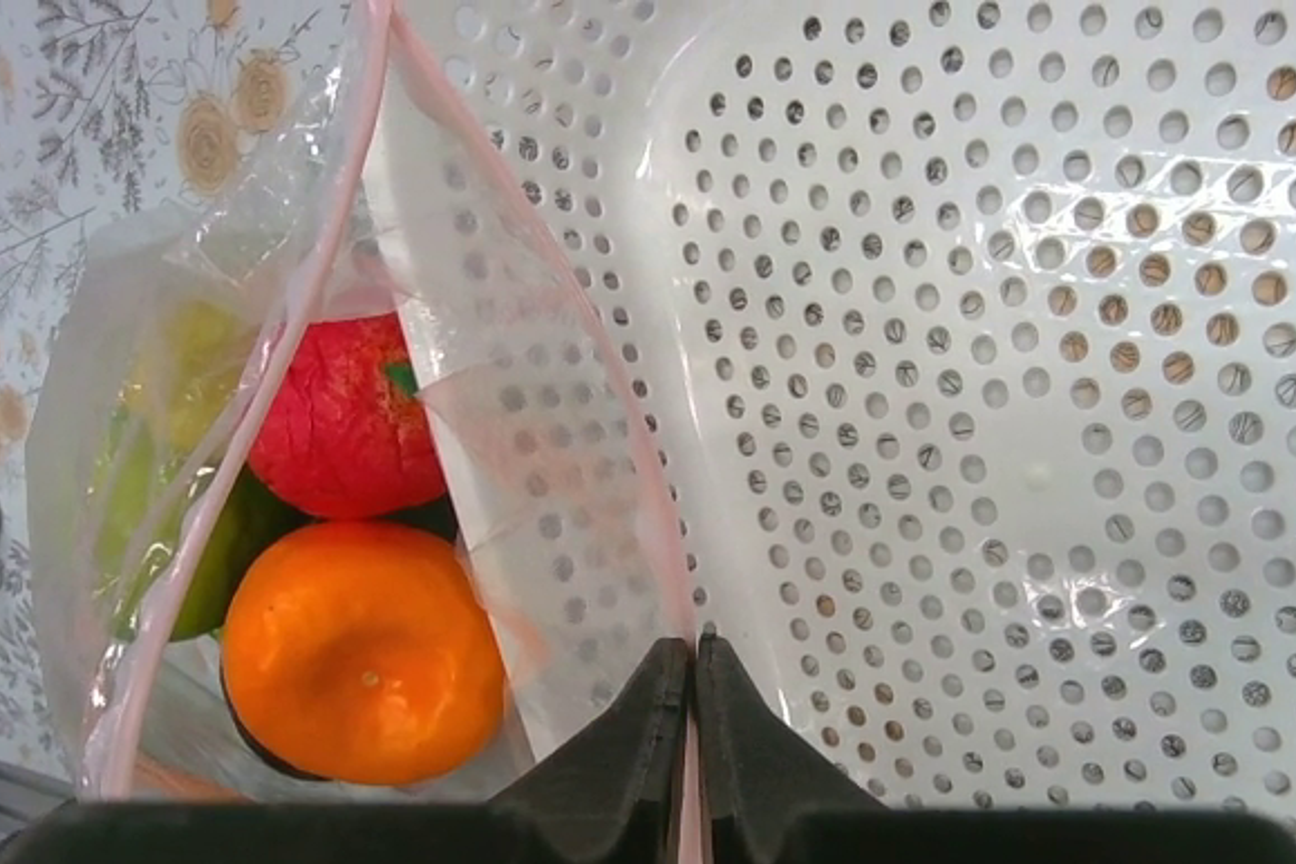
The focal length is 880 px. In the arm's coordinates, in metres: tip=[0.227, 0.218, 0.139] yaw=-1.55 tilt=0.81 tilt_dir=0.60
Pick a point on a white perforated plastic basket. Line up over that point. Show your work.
White perforated plastic basket: pixel (1057, 448)
Where the gripper would land: (906, 532)
Error right in the picture: about 0.039 m
Error up in the picture: about 0.026 m
Picture right, in the arm's axes = (cos(yaw), sin(yaw)) = (cos(-1.55), sin(-1.55)) = (0.021, -1.000)
Picture up, in the arm's axes = (-sin(yaw), cos(yaw)) = (1.000, 0.021)
Move = error right * picture right + error up * picture up = 0.039 * (0.021, -1.000) + 0.026 * (1.000, 0.021) = (0.027, -0.038) m
Target = tip + move = (0.227, 0.218) + (0.027, -0.038) = (0.254, 0.180) m
Distance to move = sqrt(0.027^2 + (-0.038)^2) = 0.047 m
Lined up before the move (within 0.02 m)? 0.047 >= 0.02, so no
